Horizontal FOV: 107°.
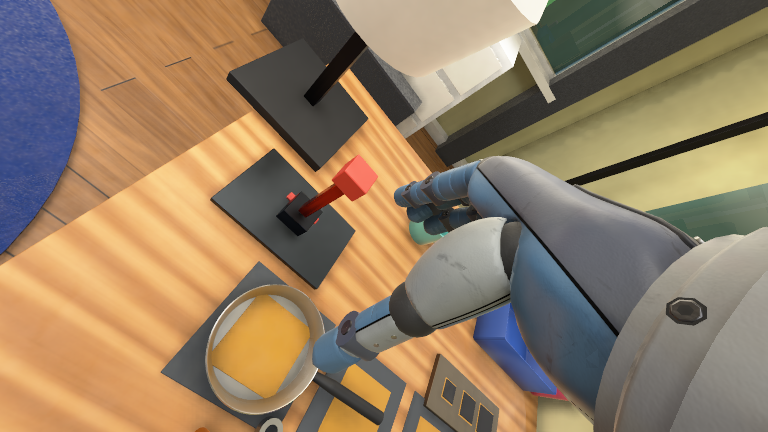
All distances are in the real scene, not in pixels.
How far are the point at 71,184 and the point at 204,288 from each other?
882 millimetres

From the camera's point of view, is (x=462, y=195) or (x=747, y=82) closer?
(x=462, y=195)

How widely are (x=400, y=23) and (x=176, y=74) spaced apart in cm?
128.5

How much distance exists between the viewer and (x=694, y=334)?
37 mm

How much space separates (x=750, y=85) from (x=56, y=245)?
234.8cm

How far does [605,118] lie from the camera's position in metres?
1.855

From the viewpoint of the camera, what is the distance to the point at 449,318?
0.085 meters

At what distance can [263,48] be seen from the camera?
155.6cm

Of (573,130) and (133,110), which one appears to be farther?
(573,130)

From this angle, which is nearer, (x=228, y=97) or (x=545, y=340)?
(x=545, y=340)

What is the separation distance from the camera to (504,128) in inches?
81.68

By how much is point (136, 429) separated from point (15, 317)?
18.1 centimetres

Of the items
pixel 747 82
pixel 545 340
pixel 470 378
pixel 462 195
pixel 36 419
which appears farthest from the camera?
pixel 747 82

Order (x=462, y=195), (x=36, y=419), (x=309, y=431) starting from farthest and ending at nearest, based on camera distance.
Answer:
(x=309, y=431)
(x=36, y=419)
(x=462, y=195)

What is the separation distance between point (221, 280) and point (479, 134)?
2.108 metres

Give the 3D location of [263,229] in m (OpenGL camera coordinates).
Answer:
(-0.211, -0.024, -0.506)

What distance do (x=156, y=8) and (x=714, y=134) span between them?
2.270 meters

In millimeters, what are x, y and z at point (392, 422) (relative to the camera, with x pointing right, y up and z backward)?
(17, -410, -573)

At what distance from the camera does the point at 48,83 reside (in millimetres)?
930

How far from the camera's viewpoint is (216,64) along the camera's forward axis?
134.9 centimetres

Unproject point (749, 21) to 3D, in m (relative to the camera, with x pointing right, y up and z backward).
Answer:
(1.846, 0.982, -1.458)

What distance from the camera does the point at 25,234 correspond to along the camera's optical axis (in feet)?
2.678

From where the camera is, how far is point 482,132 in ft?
7.081
